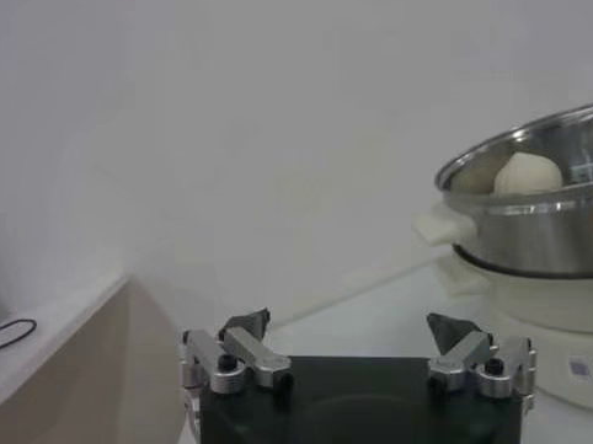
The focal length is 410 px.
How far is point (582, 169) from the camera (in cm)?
47.8
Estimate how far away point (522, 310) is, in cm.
37.5
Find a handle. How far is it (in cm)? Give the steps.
Location: (443, 226)
Edges: (424, 240), (463, 214)
Span in the image = sqrt((463 - 424)^2 + (240 - 214)^2) = 47 px
Actual span: about 4.5 cm
Depth = focal length * actual span / span in the image = 410 * 4.5 / 47 = 39.3 cm
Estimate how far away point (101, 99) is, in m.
0.641
